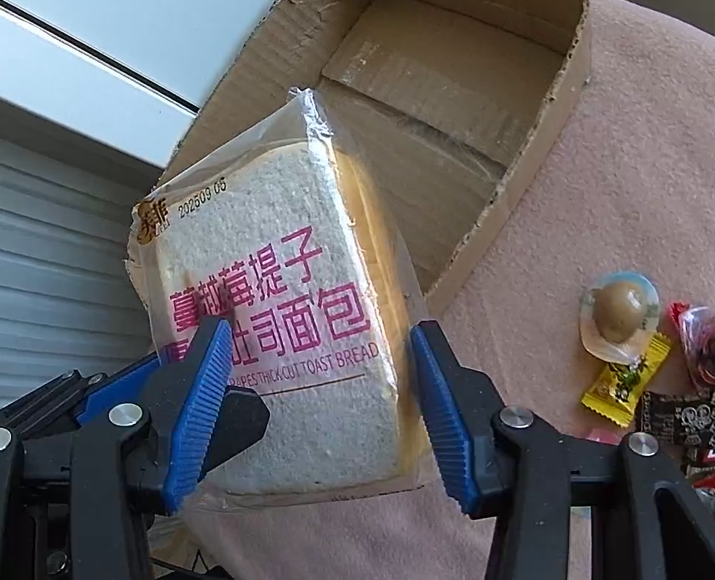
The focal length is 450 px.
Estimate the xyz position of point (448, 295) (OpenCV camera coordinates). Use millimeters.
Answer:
(43, 3, 209)

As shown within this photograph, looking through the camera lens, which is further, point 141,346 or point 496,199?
point 141,346

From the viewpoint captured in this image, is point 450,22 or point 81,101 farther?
point 450,22

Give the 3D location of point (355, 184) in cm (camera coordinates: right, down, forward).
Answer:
(0.0, -2.8, 11.7)

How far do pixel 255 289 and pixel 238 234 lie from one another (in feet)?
0.055

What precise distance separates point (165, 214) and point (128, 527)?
0.108 meters

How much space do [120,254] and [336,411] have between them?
397 mm

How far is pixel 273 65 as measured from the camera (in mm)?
251

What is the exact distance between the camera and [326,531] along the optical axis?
242 mm

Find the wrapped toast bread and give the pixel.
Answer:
[276, 339]

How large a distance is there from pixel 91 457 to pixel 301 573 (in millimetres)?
237

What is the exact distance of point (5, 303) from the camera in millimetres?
345

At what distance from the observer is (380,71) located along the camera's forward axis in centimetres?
25.4

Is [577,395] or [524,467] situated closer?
[524,467]

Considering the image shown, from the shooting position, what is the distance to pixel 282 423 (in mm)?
122

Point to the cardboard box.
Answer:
[459,76]

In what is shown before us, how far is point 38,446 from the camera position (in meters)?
0.068

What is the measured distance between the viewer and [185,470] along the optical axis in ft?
0.244

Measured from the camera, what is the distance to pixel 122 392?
14.5cm
